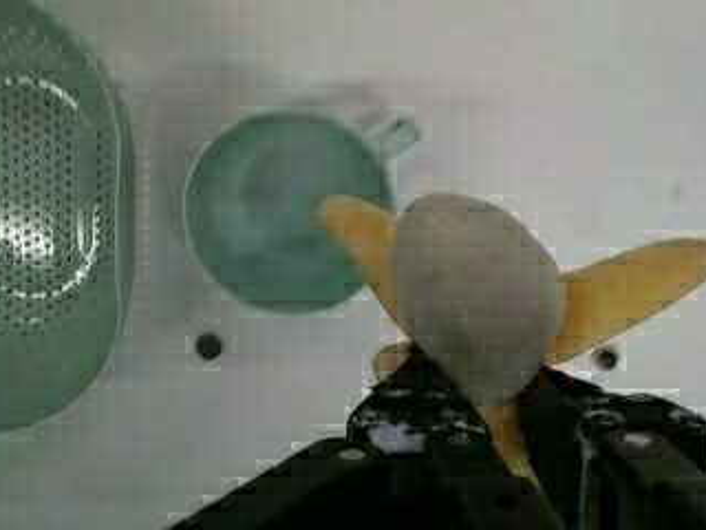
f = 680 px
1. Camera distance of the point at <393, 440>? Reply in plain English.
That's 0.11 meters.
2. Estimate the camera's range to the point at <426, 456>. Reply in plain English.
It's about 0.11 meters away.
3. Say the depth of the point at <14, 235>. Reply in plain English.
Approximately 0.43 meters.
